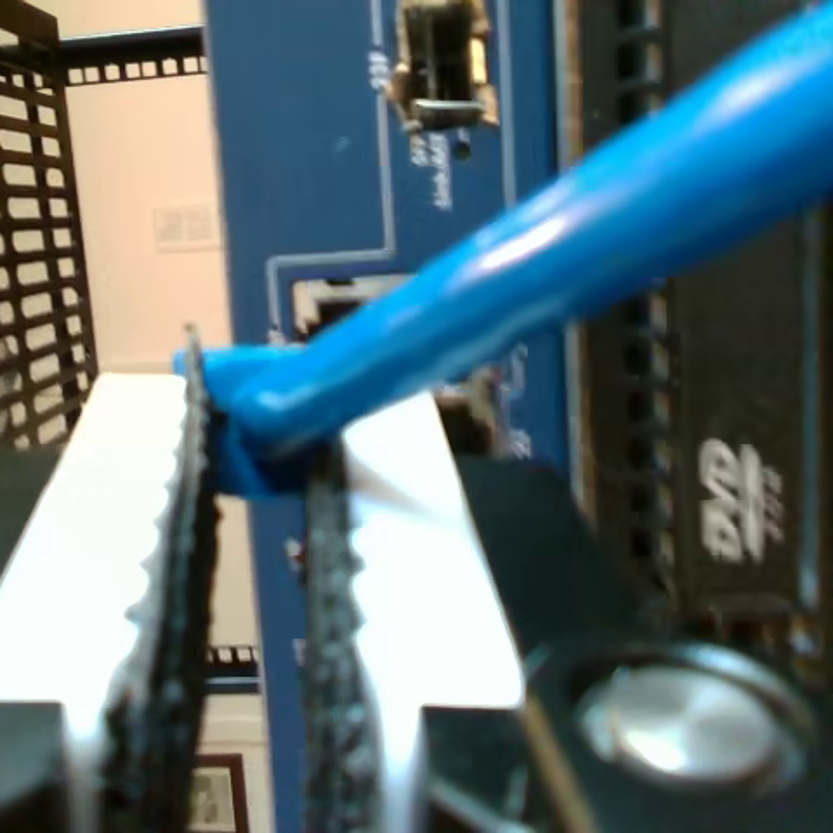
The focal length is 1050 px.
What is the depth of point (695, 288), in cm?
13.5
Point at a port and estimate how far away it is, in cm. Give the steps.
Position in the image: (441, 91)
Edge pixels: (396, 65), (488, 65)
Span in the image = 488 - 396 = 92 px
True span ≈ 1.2 cm
Depth = focal length × true span / span in the image = 1050 × 1.2 / 92 = 13.7 cm
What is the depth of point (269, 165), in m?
0.151
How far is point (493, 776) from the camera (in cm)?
6.0
